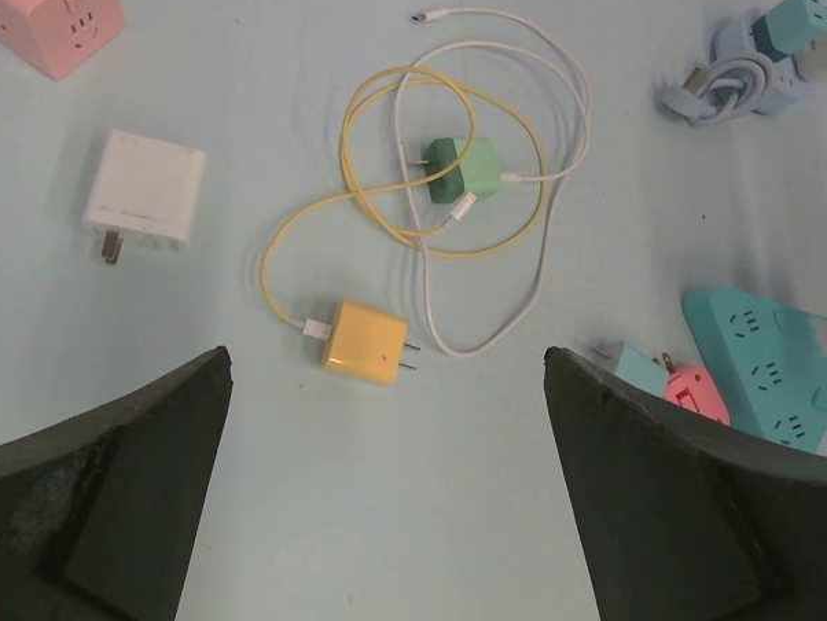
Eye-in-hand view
I need to move sideways to line up with the white charger, and the move is five inches left.
Compared with the jaws, the yellow plug at (364, 340) is off to the left.
Moving straight along its axis, the tool tip reaches the level of the yellow plug at (364, 340) after four inches.
The lateral correction needed for the green plug at (463, 171) is to the right.
The pink cube socket lies roughly eleven inches from the fingertips.
